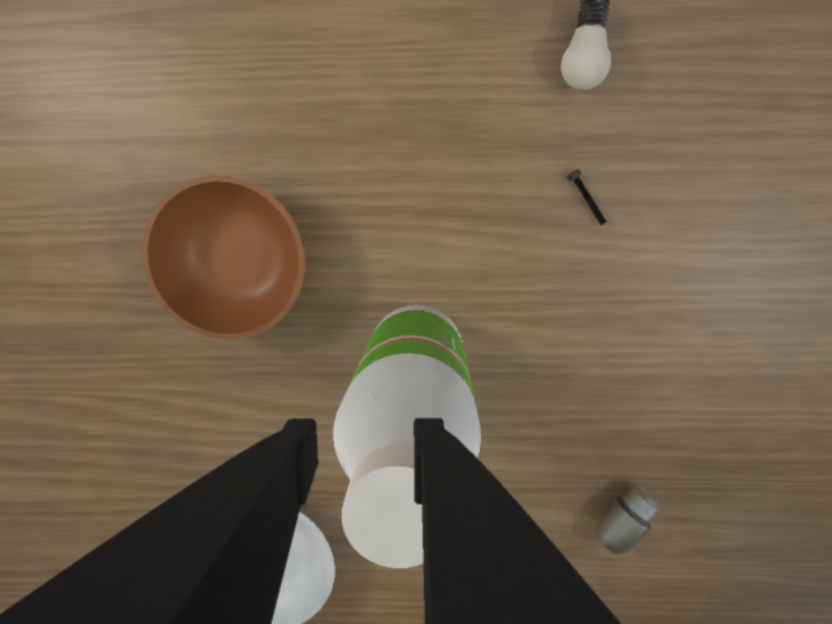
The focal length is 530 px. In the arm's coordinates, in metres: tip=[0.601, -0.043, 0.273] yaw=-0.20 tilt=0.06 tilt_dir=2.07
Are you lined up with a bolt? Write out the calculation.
Bolt: at (586, 195)
Spot straight below the gripper: (407, 294)
Error right in the picture ~ 0.095 m
Error up in the picture ~ 0.054 m
Picture right, in the arm's axes = (cos(yaw), sin(yaw)) = (cos(-0.20), sin(-0.20)) = (0.980, -0.199)
Picture up, in the arm's axes = (-sin(yaw), cos(yaw)) = (0.199, 0.980)
Move = error right * picture right + error up * picture up = 0.095 * (0.980, -0.199) + 0.054 * (0.199, 0.980) = (0.104, 0.034) m
New position = tip + move = (0.601, -0.043) + (0.104, 0.034) = (0.705, -0.009) m
Distance to move = sqrt(0.104**2 + 0.034**2) = 0.109 m
Lined up (within 0.02 m)? 0.109 >= 0.02, so no
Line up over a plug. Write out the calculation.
Plug: at (627, 520)
Spot straight below the gripper: (407, 294)
Error right in the picture ~ 0.124 m
Error up in the picture ~ -0.124 m
Picture right, in the arm's axes = (cos(yaw), sin(yaw)) = (cos(-0.20), sin(-0.20)) = (0.980, -0.199)
Picture up, in the arm's axes = (-sin(yaw), cos(yaw)) = (0.199, 0.980)
Move = error right * picture right + error up * picture up = 0.124 * (0.980, -0.199) + (-0.124) * (0.199, 0.980) = (0.097, -0.146) m
New position = tip + move = (0.601, -0.043) + (0.097, -0.146) = (0.698, -0.189) m
Distance to move = sqrt(0.097**2 + (-0.146)**2) = 0.175 m
Lined up before moving (within 0.02 m)? 0.175 >= 0.02, so no
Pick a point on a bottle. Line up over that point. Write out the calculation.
Bottle: at (382, 423)
Spot straight below the gripper: (407, 294)
Error right in the picture ~ -0.001 m
Error up in the picture ~ -0.017 m
Picture right, in the arm's axes = (cos(yaw), sin(yaw)) = (cos(-0.20), sin(-0.20)) = (0.980, -0.199)
Picture up, in the arm's axes = (-sin(yaw), cos(yaw)) = (0.199, 0.980)
Move = error right * picture right + error up * picture up = -0.001 * (0.980, -0.199) + (-0.017) * (0.199, 0.980) = (-0.004, -0.016) m
New position = tip + move = (0.601, -0.043) + (-0.004, -0.016) = (0.597, -0.059) m
Distance to move = sqrt((-0.004)**2 + (-0.016)**2) = 0.016 m
Lined up before moving (within 0.02 m)? 0.016 < 0.02, so yes
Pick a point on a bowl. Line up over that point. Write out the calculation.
Bowl: at (222, 256)
Spot straight below the gripper: (407, 294)
Error right in the picture ~ -0.100 m
Error up in the picture ~ 0.021 m
Picture right, in the arm's axes = (cos(yaw), sin(yaw)) = (cos(-0.20), sin(-0.20)) = (0.980, -0.199)
Picture up, in the arm's axes = (-sin(yaw), cos(yaw)) = (0.199, 0.980)
Move = error right * picture right + error up * picture up = -0.100 * (0.980, -0.199) + 0.021 * (0.199, 0.980) = (-0.094, 0.040) m
New position = tip + move = (0.601, -0.043) + (-0.094, 0.040) = (0.507, -0.003) m
Distance to move = sqrt((-0.094)**2 + 0.040**2) = 0.102 m
Lined up before moving (within 0.02 m)? 0.102 >= 0.02, so no
